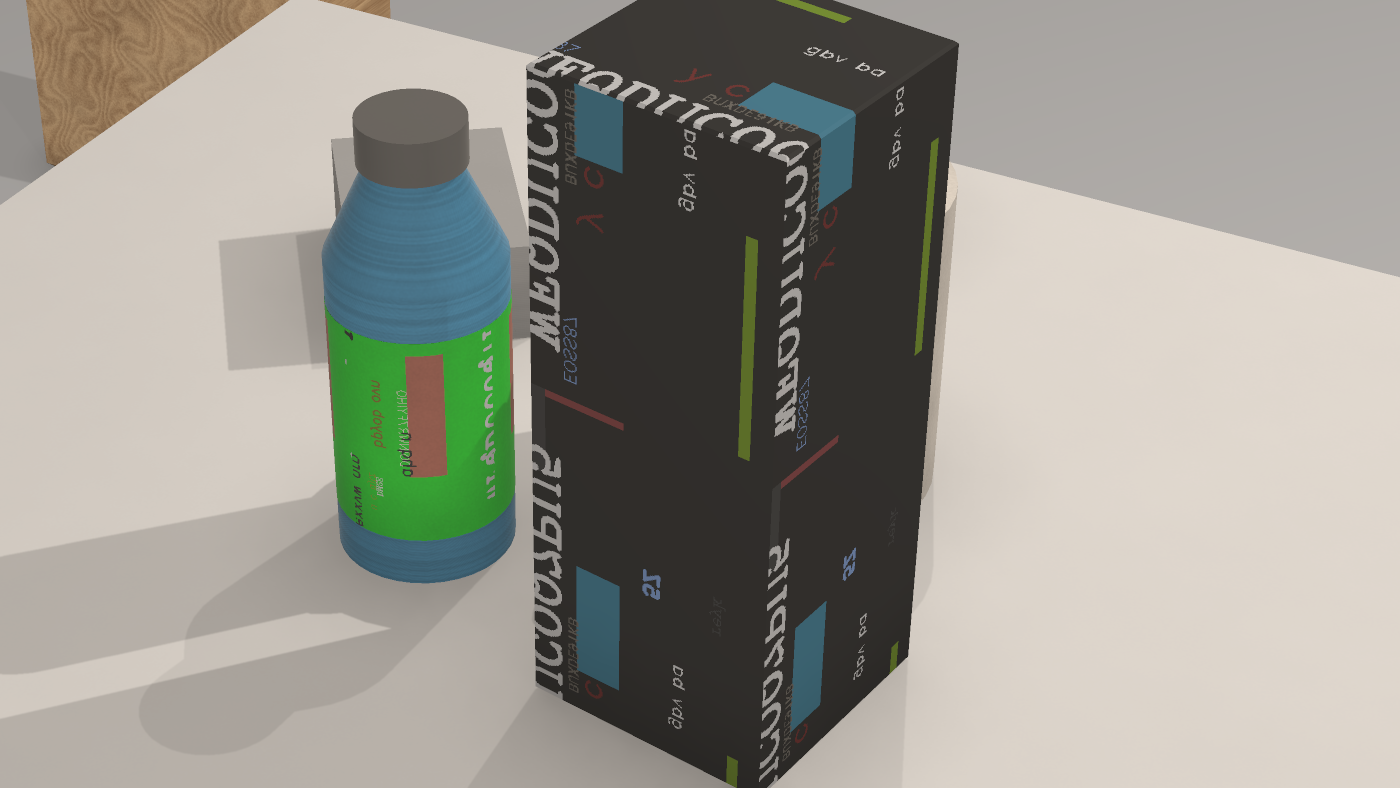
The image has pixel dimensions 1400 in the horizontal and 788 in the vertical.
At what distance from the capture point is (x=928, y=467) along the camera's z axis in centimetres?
80.8

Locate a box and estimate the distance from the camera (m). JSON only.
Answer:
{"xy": [732, 365], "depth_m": 0.637}

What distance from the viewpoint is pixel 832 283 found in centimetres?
63.6

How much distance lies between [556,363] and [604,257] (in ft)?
0.13

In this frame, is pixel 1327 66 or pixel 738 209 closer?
pixel 738 209

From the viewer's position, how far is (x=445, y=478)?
2.477 ft

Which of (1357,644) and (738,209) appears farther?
(1357,644)

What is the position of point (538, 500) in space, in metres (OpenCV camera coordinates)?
(-0.041, 0.027, 0.701)

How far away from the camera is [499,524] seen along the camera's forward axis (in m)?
0.78

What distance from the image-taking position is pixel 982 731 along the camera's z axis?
0.73 metres

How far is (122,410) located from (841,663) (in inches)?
9.97

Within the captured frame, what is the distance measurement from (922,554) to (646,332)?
0.559ft

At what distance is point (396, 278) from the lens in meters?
0.72

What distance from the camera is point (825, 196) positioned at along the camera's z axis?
619 millimetres

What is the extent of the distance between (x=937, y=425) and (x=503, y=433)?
14.9 centimetres

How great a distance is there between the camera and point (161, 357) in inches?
34.02

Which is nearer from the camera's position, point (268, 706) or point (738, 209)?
point (738, 209)

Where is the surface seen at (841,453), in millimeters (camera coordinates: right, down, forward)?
(34, 14, 672)
